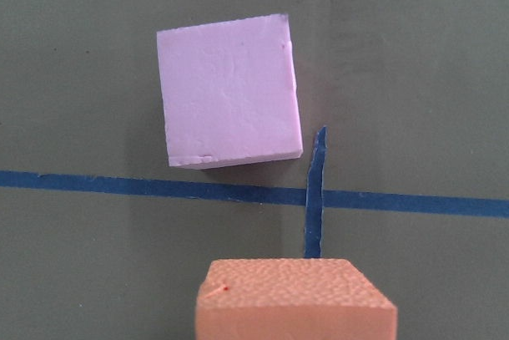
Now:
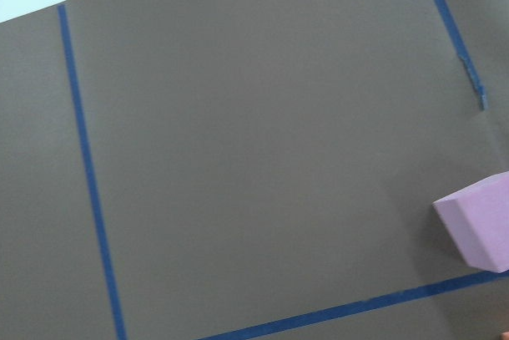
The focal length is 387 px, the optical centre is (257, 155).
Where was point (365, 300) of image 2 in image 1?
[39, 172]
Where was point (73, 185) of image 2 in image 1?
out of view
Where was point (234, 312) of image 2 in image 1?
out of view
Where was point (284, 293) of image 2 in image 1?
out of view
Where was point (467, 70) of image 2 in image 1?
out of view
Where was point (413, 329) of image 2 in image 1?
[88, 233]
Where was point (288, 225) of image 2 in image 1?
out of view
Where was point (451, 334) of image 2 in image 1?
[136, 256]
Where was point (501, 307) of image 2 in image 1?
[220, 242]
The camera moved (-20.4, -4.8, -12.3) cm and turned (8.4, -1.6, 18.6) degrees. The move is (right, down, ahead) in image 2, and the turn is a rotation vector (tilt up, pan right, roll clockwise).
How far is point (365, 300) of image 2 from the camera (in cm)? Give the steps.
Match in image 1: (39, 172)
Lens distortion: small
Corrected for the turn = (39, 172) rotated by (-8.4, 1.6, -18.6) degrees = (73, 297)
Disparity in x = 73 − 365 = -292 px
Pixels from centre = 73 − 257 = -184 px
Depth = (focal length × move right − pixels from centre × move ahead) ÷ disparity = (387 × (-20.4) − (-184) × (-12.3)) ÷ (-292) = (-7894.8 − 2263.2) ÷ (-292) = -10158 ÷ (-292) = 34.8 cm
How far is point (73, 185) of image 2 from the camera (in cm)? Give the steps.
Match in image 1: out of view, so can't triangulate
Depth ≈ 40.6 cm
